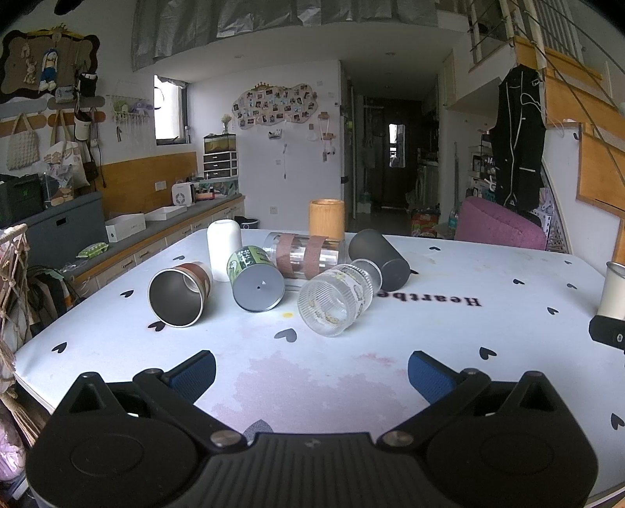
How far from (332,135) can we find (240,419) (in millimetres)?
2815

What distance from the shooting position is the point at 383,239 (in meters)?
0.484

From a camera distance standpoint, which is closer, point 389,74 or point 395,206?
point 389,74

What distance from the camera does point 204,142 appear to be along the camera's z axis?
110.50 inches

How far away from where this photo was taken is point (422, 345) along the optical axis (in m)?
0.324

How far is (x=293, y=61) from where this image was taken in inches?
87.41

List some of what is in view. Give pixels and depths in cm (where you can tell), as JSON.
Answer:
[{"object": "brown sleeve", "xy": [201, 273]}, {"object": "ribbed glass goblet", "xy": [336, 299]}, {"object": "white heart-print table", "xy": [469, 332], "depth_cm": 33.9}, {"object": "wooden cup", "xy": [326, 218], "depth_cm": 50.7}, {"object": "dark grey cup", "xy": [379, 260], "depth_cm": 43.6}, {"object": "white cup", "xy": [224, 250], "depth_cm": 46.7}]

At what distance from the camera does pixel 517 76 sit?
0.740 meters

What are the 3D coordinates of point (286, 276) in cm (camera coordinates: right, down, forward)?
(-4.2, -1.4, 47.9)

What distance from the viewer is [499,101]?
3.153ft

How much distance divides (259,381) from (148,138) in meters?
2.736

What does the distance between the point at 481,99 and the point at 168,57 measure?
7.885 feet

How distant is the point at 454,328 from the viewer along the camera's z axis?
35.1cm

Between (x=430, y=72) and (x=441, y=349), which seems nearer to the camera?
(x=441, y=349)

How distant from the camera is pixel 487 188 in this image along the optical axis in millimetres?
1389

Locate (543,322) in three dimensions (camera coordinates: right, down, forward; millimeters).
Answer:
(353, 57, 341)

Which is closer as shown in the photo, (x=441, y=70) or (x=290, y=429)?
(x=290, y=429)

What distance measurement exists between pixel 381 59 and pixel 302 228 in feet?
6.386
